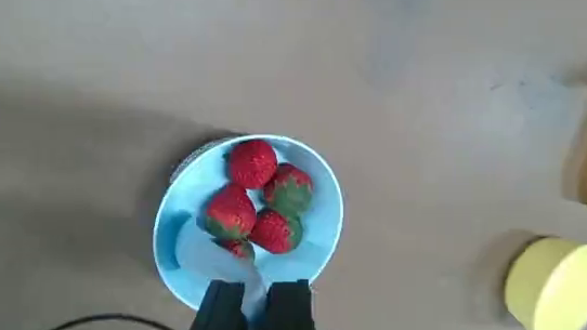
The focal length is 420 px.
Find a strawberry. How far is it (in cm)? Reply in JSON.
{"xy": [252, 162], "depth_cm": 25.1}
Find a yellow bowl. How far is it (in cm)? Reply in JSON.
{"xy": [562, 301], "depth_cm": 47.0}
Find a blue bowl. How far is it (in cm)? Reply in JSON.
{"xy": [199, 175], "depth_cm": 26.4}
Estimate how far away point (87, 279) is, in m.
0.27
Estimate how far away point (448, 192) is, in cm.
38.0
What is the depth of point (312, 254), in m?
0.28
